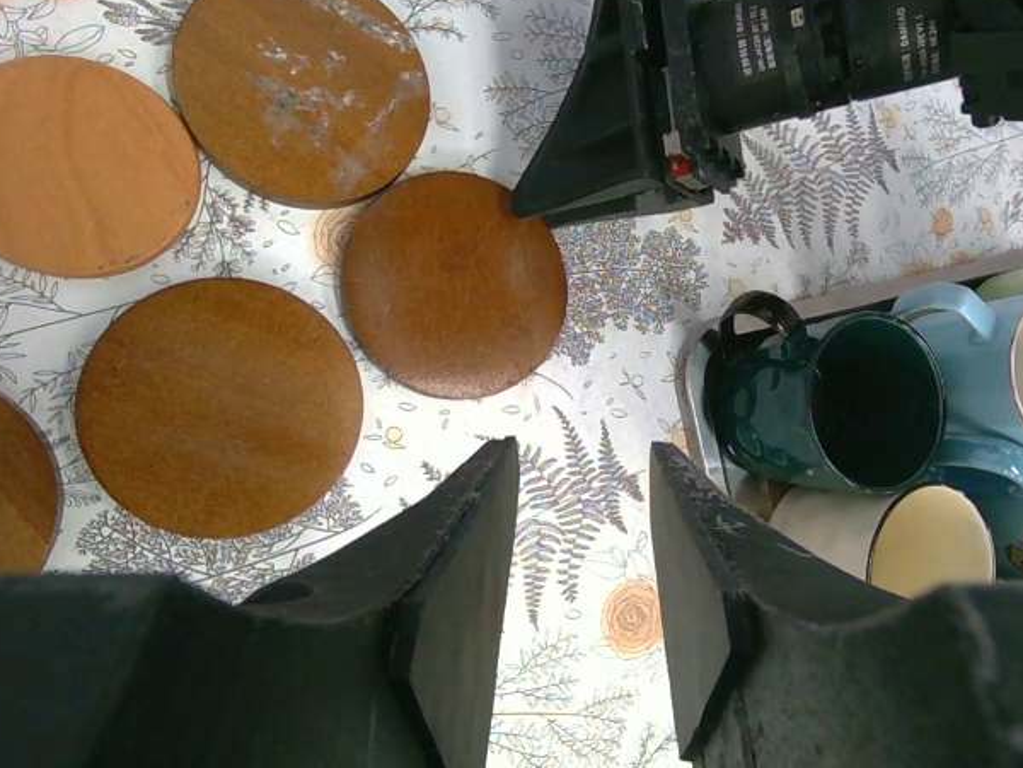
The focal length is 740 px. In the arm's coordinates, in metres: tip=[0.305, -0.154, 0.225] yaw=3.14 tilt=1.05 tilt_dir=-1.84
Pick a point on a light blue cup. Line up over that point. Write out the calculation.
Light blue cup: pixel (1020, 345)
Where the gripper would land: (396, 455)
Offset right in the picture ≈ 0.298 m
Offset up in the picture ≈ 0.057 m
Picture right, in the arm's axes = (cos(yaw), sin(yaw)) = (cos(3.14), sin(3.14)) = (-1.000, 0.002)
Picture up, in the arm's axes = (-sin(yaw), cos(yaw)) = (-0.002, -1.000)
Move = offset right × picture right + offset up × picture up = 0.298 × (-1.000, 0.002) + 0.057 × (-0.002, -1.000) = (-0.298, -0.056) m
Goal = tip + move = (0.305, -0.154) + (-0.298, -0.056) = (0.007, -0.210) m
Distance to move = √((-0.298)² + (-0.056)²) = 0.303 m
Lined up already (within 0.02 m)? 0.303 ≥ 0.02, so no
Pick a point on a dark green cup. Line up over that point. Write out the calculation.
Dark green cup: pixel (865, 374)
Where the gripper would land: (396, 455)
Offset right in the picture ≈ 0.245 m
Offset up in the picture ≈ 0.045 m
Picture right, in the arm's axes = (cos(yaw), sin(yaw)) = (cos(3.14), sin(3.14)) = (-1.000, 0.002)
Picture up, in the arm's axes = (-sin(yaw), cos(yaw)) = (-0.002, -1.000)
Move = offset right × picture right + offset up × picture up = 0.245 × (-1.000, 0.002) + 0.045 × (-0.002, -1.000) = (-0.245, -0.045) m
Goal = tip + move = (0.305, -0.154) + (-0.245, -0.045) = (0.060, -0.199) m
Distance to move = √((-0.245)² + (-0.045)²) = 0.249 m
Lined up already (within 0.02 m)? 0.249 ≥ 0.02, so no
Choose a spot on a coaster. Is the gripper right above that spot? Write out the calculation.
Coaster: pixel (452, 273)
Where the gripper would land: (396, 455)
Offset right in the picture ≈ 0.022 m
Offset up in the picture ≈ 0.086 m
Picture right, in the arm's axes = (cos(yaw), sin(yaw)) = (cos(3.14), sin(3.14)) = (-1.000, 0.002)
Picture up, in the arm's axes = (-sin(yaw), cos(yaw)) = (-0.002, -1.000)
Move = offset right × picture right + offset up × picture up = 0.022 × (-1.000, 0.002) + 0.086 × (-0.002, -1.000) = (-0.022, -0.086) m
Goal = tip + move = (0.305, -0.154) + (-0.022, -0.086) = (0.283, -0.240) m
Distance to move = √((-0.022)² + (-0.086)²) = 0.089 m
Lined up (within 0.02 m)? 0.089 ≥ 0.02, so no
